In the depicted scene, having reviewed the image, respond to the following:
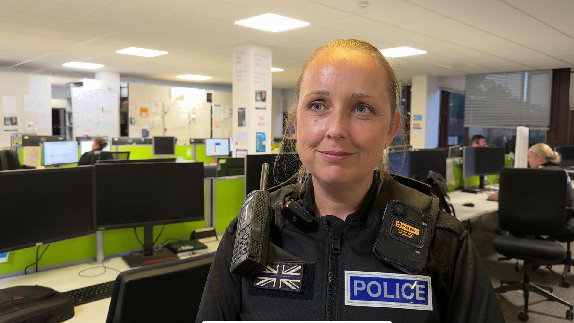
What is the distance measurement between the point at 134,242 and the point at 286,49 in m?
4.82

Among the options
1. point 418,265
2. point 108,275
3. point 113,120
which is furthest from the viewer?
point 113,120

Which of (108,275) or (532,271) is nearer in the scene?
(108,275)

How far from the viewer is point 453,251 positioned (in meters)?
0.80

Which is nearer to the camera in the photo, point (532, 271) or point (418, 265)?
point (418, 265)

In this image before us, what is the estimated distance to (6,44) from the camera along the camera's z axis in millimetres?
6453

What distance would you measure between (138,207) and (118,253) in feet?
1.09

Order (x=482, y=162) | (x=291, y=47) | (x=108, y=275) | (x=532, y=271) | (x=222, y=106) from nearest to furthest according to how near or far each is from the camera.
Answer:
(x=108, y=275)
(x=532, y=271)
(x=482, y=162)
(x=291, y=47)
(x=222, y=106)

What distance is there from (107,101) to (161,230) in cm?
843

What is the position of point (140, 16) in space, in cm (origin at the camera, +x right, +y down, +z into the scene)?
(-165, -162, 454)

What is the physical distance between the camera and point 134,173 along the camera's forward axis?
2.20 m

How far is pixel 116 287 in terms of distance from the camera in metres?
1.12

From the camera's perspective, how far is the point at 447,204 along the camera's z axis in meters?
3.49

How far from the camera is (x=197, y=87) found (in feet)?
43.9

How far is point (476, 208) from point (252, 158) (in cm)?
253

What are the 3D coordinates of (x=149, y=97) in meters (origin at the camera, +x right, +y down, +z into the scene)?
(-3.52, -1.64, 10.38)

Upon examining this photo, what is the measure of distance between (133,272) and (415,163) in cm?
341

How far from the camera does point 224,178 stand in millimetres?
2840

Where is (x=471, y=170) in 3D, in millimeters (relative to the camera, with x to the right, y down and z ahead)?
(2322, 113, 5082)

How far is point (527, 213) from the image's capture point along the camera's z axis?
10.7ft

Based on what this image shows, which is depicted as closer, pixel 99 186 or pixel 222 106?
pixel 99 186

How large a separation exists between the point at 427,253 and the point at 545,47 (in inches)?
260

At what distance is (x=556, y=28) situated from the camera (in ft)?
15.9
